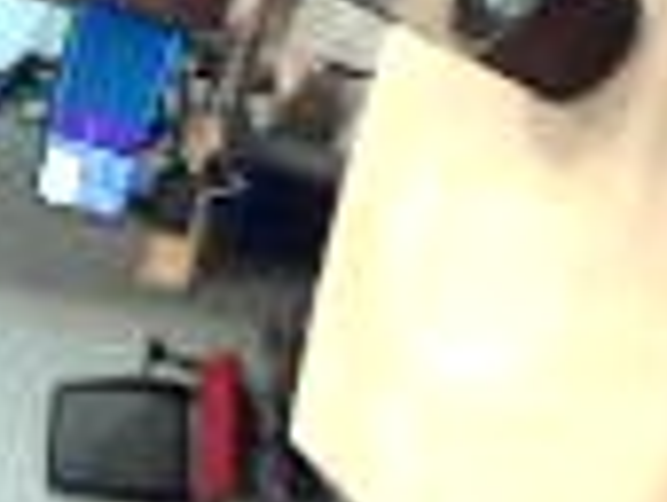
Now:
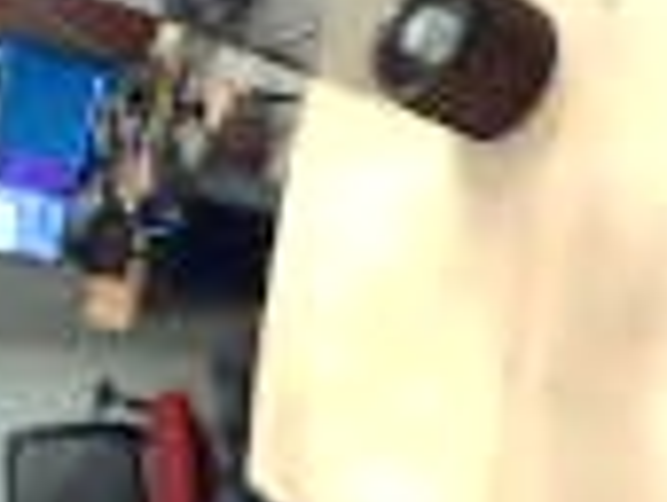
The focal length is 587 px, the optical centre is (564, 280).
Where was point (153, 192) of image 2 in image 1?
[219, 153]
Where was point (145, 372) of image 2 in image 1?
[198, 333]
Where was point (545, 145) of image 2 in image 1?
[620, 111]
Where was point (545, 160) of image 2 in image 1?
[619, 127]
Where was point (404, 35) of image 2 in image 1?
out of view
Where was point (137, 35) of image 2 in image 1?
[211, 2]
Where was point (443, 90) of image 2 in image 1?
[519, 46]
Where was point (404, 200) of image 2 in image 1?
[473, 160]
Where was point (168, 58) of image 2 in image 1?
[242, 28]
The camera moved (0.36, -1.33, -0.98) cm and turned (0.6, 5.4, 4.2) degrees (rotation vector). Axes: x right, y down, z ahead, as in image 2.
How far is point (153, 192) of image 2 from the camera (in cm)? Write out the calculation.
Same point in image 1: (219, 153)
Lens distortion: too large to triangulate
Depth by eye ≈ 113.7 cm
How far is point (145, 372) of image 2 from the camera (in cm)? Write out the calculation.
Same point in image 1: (198, 333)
Lens distortion: too large to triangulate
Depth by eye ≈ 219.8 cm
